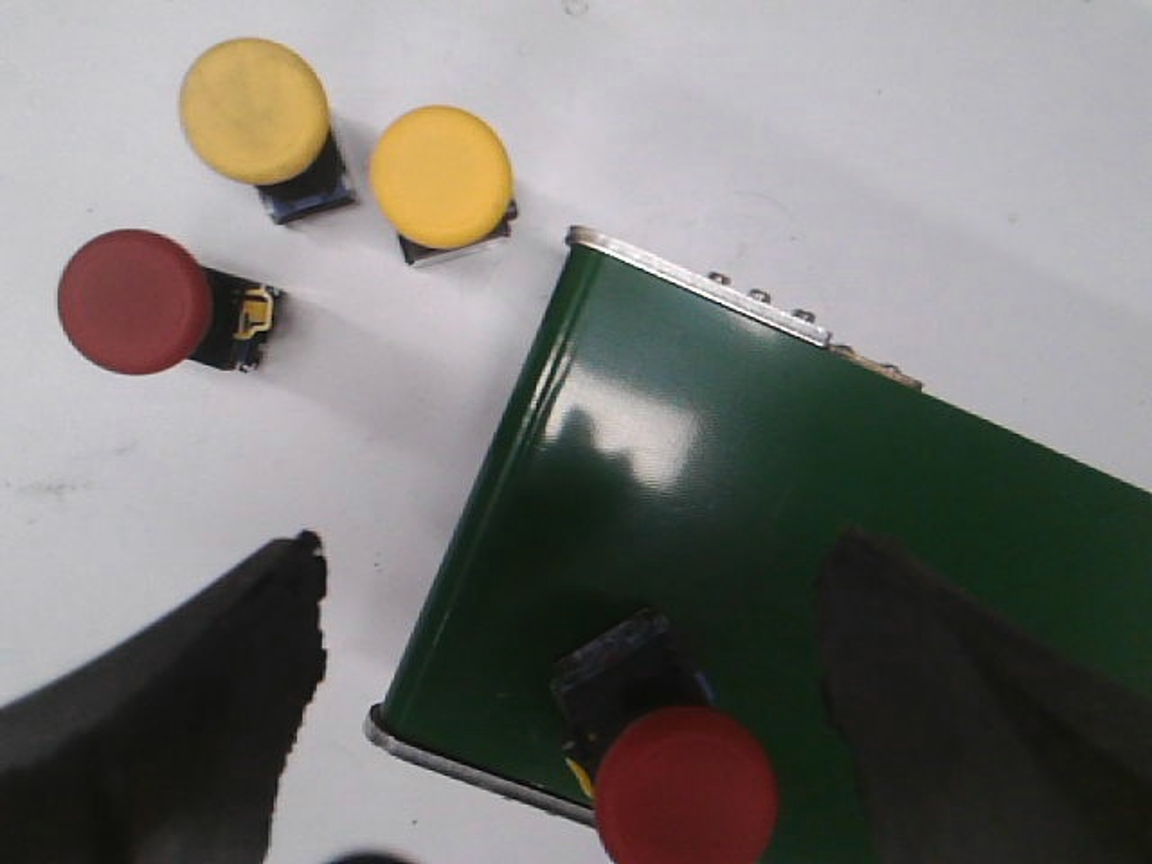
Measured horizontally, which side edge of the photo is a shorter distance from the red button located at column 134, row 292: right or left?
Left
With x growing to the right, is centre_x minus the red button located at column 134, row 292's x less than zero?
No
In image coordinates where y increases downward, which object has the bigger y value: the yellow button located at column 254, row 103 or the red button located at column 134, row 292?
The red button
